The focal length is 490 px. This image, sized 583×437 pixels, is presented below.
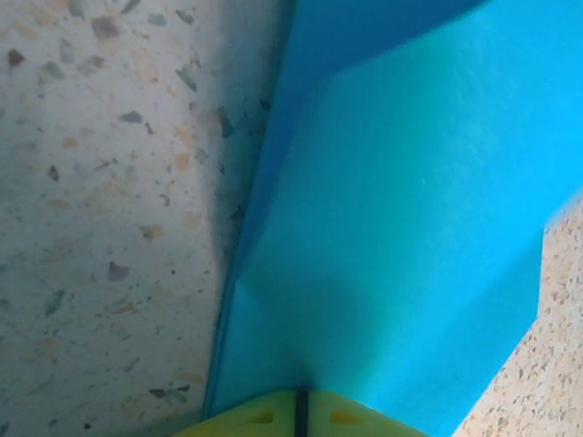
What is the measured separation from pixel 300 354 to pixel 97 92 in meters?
0.052

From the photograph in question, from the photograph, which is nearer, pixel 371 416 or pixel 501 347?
pixel 371 416

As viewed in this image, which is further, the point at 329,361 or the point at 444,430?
the point at 444,430

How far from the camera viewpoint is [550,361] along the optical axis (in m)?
0.160

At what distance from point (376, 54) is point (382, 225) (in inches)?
1.05

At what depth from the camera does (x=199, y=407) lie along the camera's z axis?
0.081 meters

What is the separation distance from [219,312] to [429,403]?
0.058 meters

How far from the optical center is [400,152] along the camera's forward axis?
77 mm

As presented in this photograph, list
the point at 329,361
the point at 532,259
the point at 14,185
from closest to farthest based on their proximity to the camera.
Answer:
the point at 14,185 < the point at 329,361 < the point at 532,259

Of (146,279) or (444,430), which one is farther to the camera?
(444,430)

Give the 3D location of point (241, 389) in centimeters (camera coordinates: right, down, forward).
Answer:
(-0.9, 2.9, 8.3)

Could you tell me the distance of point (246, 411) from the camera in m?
0.079

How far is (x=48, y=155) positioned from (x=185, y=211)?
0.067 ft

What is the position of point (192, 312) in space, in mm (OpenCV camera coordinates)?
(-16, 15, 78)

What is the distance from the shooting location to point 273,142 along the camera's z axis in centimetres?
7.7

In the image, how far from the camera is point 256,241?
7.8 centimetres

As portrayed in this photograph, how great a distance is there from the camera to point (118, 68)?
0.217 ft

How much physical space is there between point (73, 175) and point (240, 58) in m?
0.031

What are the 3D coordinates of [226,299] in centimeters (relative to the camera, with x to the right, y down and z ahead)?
(-1.1, 1.3, 8.0)

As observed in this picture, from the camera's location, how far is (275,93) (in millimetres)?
78

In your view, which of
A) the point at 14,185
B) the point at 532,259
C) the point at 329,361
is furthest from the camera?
the point at 532,259

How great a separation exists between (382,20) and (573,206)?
4.37 inches

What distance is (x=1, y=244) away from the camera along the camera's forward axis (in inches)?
2.40
